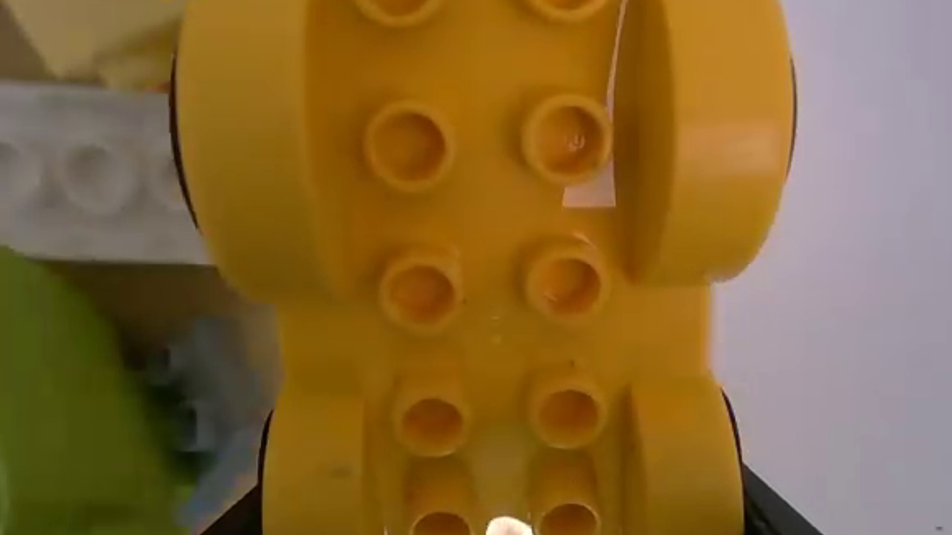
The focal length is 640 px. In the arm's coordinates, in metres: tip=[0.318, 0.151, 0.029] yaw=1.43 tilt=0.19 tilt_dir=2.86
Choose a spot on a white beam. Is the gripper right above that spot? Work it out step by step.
White beam: at (84, 173)
Going straight down, the gripper lands at: (503, 502)
Offset right in the image ≈ -0.076 m
Offset up in the image ≈ 0.045 m
Image right, in the arm's axes = (cos(yaw), sin(yaw)) = (cos(1.43), sin(1.43)) = (0.140, 0.990)
Image up, in the arm's axes = (-sin(yaw), cos(yaw)) = (-0.990, 0.140)
Move = offset right · image right + offset up · image up = -0.076 · (0.140, 0.990) + 0.045 · (-0.990, 0.140) = (-0.055, -0.069) m
Target = tip + move = (0.318, 0.151) + (-0.055, -0.069) = (0.263, 0.082) m
Length of the move = √((-0.055)² + (-0.069)²) = 0.088 m
Lined up (within 0.02 m)? 0.088 ≥ 0.02, so no
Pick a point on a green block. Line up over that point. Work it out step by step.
Green block: at (43, 414)
Going straight down, the gripper lands at: (503, 502)
Offset right in the image ≈ -0.072 m
Offset up in the image ≈ 0.011 m
Image right, in the arm's axes = (cos(yaw), sin(yaw)) = (cos(1.43), sin(1.43)) = (0.140, 0.990)
Image up, in the arm's axes = (-sin(yaw), cos(yaw)) = (-0.990, 0.140)
Move = offset right · image right + offset up · image up = -0.072 · (0.140, 0.990) + 0.011 · (-0.990, 0.140) = (-0.021, -0.070) m
Target = tip + move = (0.318, 0.151) + (-0.021, -0.070) = (0.297, 0.081) m
Length of the move = √((-0.021)² + (-0.070)²) = 0.073 m
Lined up before moving (within 0.02 m)? 0.073 ≥ 0.02, so no
